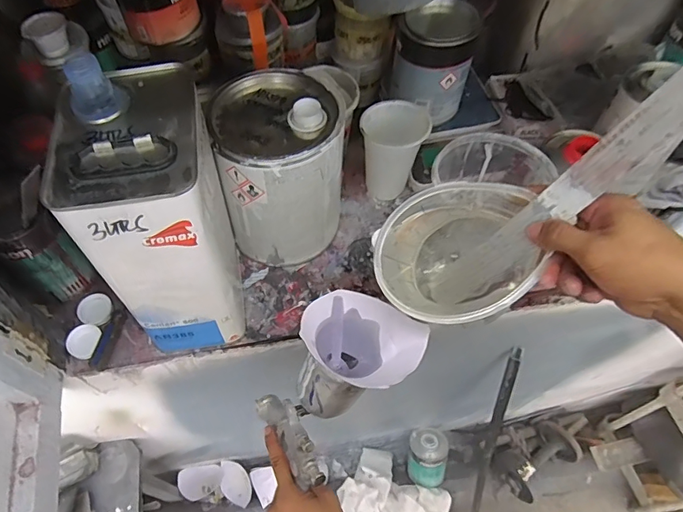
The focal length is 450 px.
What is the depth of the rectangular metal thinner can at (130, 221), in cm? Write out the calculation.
Opposite edges: (88, 53), (163, 352)
Real span ≈ 33.5 cm
Span in pixels = √((163 − 88)² + (352 − 53)²) = 308 px
Distance from the camera = focal length × real span / span in pixels = 450 × 33.5 / 308 = 48.9 cm
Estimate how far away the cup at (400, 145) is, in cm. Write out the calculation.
Opposite edges: (391, 100), (391, 201)
Real span ≈ 14.5 cm
Span in pixels = 201 − 100 = 101 px
Distance from the camera = focal length × real span / span in pixels = 450 × 14.5 / 101 = 64.6 cm
